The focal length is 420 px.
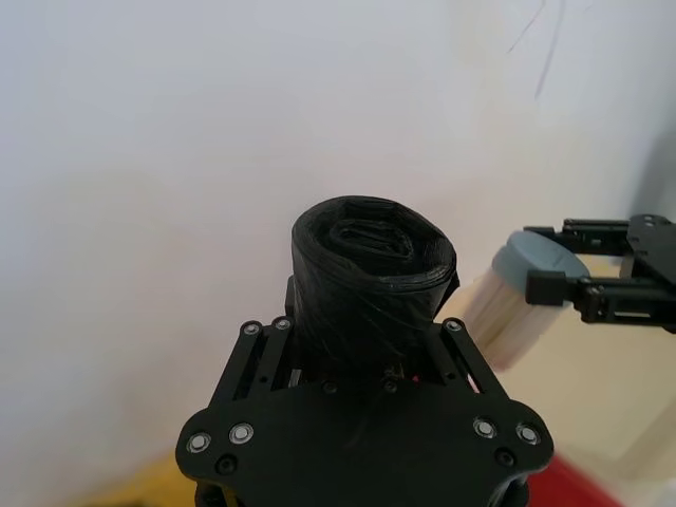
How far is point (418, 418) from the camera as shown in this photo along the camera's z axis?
0.362 feet

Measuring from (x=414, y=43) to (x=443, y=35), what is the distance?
38 mm

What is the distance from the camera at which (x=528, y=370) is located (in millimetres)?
553

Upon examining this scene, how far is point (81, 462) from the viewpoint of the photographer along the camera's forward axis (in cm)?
26.3

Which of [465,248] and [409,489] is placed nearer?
[409,489]

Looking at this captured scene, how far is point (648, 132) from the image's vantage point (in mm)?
730

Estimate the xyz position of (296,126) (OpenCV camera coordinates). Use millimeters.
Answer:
(-29, -93, 298)

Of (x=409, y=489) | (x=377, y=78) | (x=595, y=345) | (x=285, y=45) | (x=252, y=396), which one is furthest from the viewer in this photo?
(x=595, y=345)

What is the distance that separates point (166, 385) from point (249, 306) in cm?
7.8

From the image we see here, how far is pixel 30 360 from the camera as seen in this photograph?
22.6cm

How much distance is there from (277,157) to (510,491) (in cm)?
24.6

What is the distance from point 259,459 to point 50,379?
0.199 meters

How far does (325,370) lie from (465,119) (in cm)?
36.1

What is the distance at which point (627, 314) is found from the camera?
0.188 metres

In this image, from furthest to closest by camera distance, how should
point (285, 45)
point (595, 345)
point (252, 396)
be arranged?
point (595, 345), point (285, 45), point (252, 396)

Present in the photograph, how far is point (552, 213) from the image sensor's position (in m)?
0.616

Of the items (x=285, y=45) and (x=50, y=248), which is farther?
(x=285, y=45)

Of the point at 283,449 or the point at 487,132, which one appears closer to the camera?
the point at 283,449

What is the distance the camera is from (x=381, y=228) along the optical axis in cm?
14.8

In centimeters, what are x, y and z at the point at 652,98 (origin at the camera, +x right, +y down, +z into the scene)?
(52.8, -26.2, 69.0)

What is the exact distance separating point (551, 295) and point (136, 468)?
0.962 feet

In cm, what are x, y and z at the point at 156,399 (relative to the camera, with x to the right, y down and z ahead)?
(-12.4, 10.0, 28.5)

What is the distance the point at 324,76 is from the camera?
30.4cm
